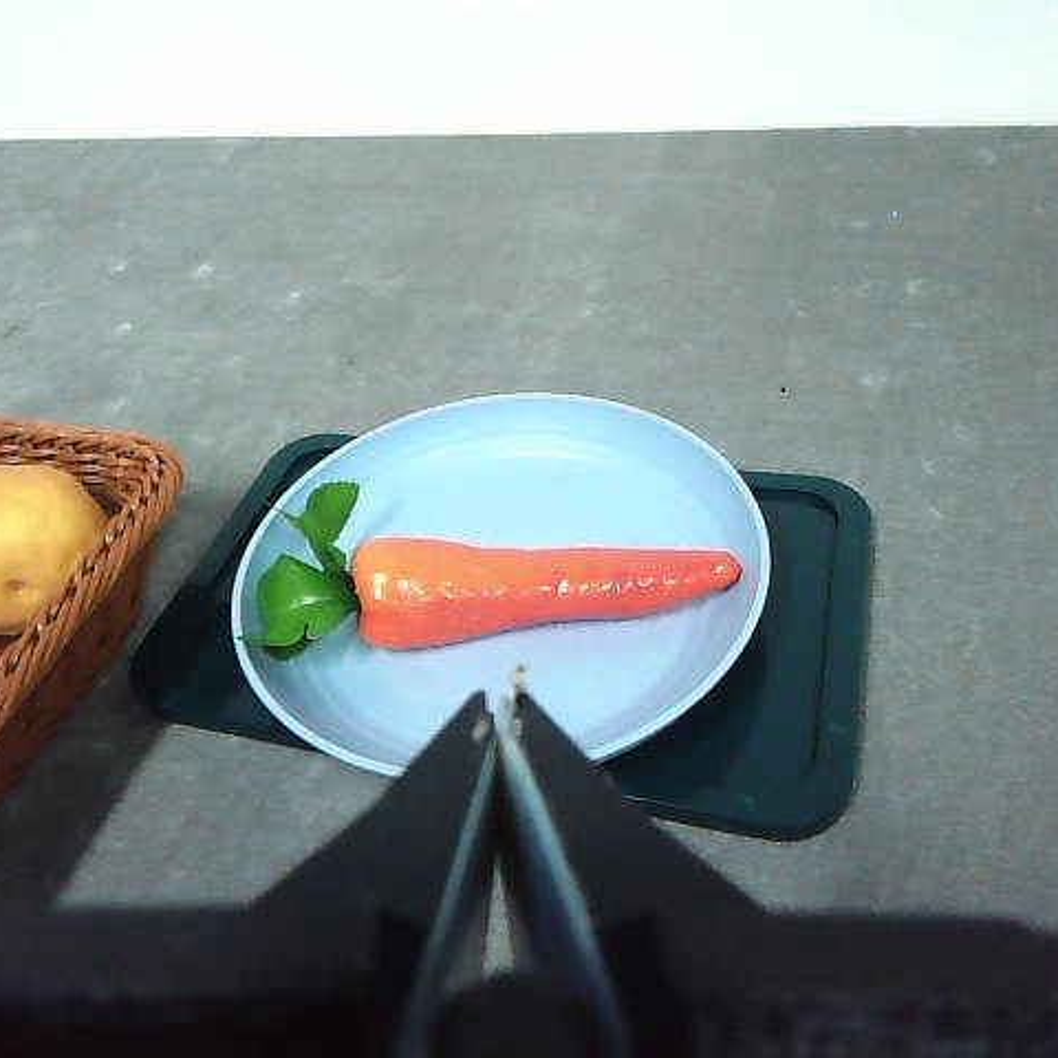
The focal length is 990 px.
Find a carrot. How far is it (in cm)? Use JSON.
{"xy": [428, 594], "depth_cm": 34.7}
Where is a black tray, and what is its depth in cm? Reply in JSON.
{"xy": [757, 761], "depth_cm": 32.2}
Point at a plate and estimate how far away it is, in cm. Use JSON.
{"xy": [516, 468], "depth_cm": 43.3}
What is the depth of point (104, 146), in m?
0.828
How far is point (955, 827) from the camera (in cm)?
30.4
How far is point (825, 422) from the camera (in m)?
0.449
